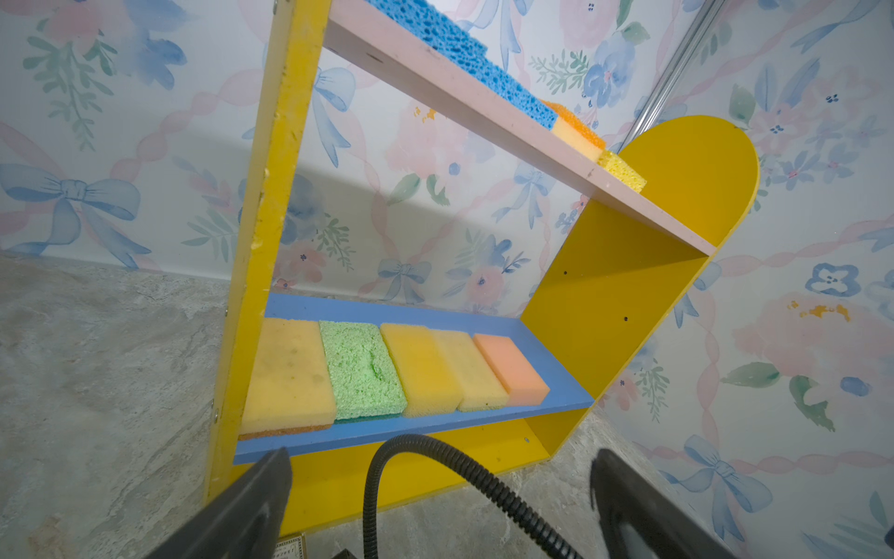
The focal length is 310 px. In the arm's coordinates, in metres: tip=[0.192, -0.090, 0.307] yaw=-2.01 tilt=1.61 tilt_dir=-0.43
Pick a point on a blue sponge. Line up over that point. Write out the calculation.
Blue sponge: pixel (433, 31)
Going straight down, the gripper lands: below the picture
Error right in the picture: about -0.052 m
Error up in the picture: about 0.126 m
Picture right, in the arm's axes = (cos(yaw), sin(yaw)) = (cos(-2.01), sin(-2.01)) = (-0.425, -0.905)
Picture up, in the arm's axes = (-sin(yaw), cos(yaw)) = (0.905, -0.425)
Move = error right * picture right + error up * picture up = -0.052 * (-0.425, -0.905) + 0.126 * (0.905, -0.425) = (0.136, -0.006) m
Target = tip + move = (0.192, -0.090) + (0.136, -0.006) = (0.328, -0.096) m
Distance to move = sqrt(0.136^2 + (-0.006)^2) = 0.136 m
Lined up before the move (within 0.02 m)? 0.136 >= 0.02, so no
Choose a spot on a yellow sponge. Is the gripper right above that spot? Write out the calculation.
Yellow sponge: pixel (433, 391)
Going straight down, the gripper lands: below the picture
Error right in the picture: about 0.052 m
Error up in the picture: about 0.187 m
Picture right, in the arm's axes = (cos(yaw), sin(yaw)) = (cos(-2.01), sin(-2.01)) = (-0.425, -0.905)
Picture up, in the arm's axes = (-sin(yaw), cos(yaw)) = (0.905, -0.425)
Move = error right * picture right + error up * picture up = 0.052 * (-0.425, -0.905) + 0.187 * (0.905, -0.425) = (0.147, -0.127) m
Target = tip + move = (0.192, -0.090) + (0.147, -0.127) = (0.339, -0.217) m
Distance to move = sqrt(0.147^2 + (-0.127)^2) = 0.194 m
Lined up (within 0.02 m)? 0.194 >= 0.02, so no
